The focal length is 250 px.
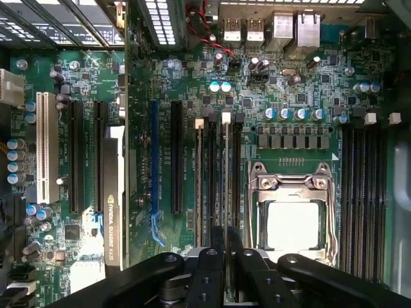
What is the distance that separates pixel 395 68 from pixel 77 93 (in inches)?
10.58

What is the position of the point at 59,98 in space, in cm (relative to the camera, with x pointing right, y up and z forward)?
(-11.2, 4.5, 19.3)

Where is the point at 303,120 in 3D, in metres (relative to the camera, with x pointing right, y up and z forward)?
(0.083, 0.031, 0.212)

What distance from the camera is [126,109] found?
13.7cm

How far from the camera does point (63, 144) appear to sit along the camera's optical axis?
0.206 m

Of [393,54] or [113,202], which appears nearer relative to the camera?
[113,202]

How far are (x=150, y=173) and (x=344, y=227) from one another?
16.7cm

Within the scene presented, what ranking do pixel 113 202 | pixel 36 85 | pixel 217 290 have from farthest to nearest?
pixel 36 85 > pixel 113 202 > pixel 217 290

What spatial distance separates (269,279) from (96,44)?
20.4 centimetres

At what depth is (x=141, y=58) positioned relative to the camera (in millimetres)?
165

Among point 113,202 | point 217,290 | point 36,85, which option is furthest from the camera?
point 36,85

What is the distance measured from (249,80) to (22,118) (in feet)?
0.612

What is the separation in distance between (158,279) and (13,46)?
21.7cm

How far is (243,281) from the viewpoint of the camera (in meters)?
0.095

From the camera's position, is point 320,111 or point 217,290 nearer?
point 217,290

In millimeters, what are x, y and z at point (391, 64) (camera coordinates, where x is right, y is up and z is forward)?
(160, 79, 215)

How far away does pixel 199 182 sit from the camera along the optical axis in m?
0.187

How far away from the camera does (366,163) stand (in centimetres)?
21.3

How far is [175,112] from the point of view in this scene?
202 mm

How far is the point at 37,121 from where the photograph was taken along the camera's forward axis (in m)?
0.190

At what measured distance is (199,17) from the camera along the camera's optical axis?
18.1cm

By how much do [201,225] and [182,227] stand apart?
0.053ft
